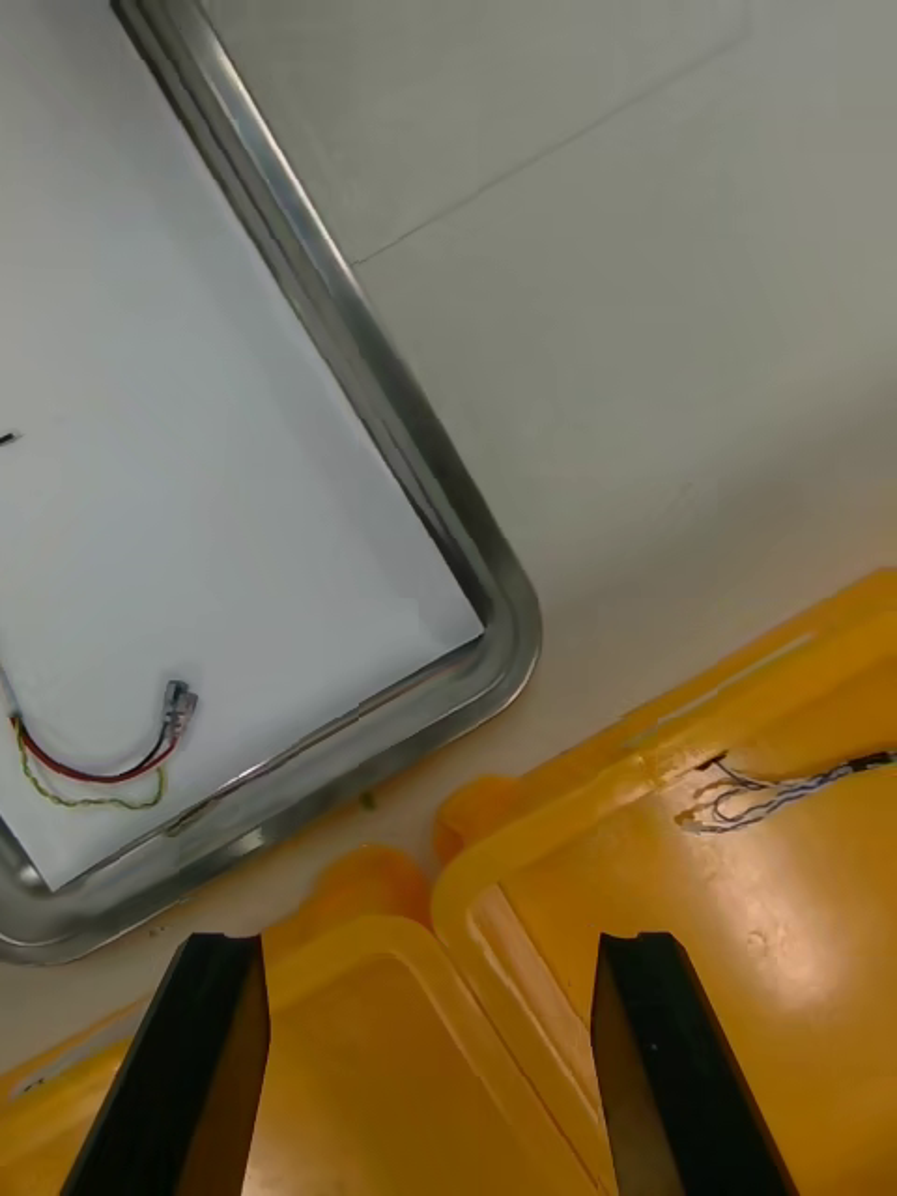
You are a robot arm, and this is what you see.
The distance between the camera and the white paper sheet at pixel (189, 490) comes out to 29.1cm.
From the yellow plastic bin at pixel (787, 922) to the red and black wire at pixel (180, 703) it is 29.2cm.
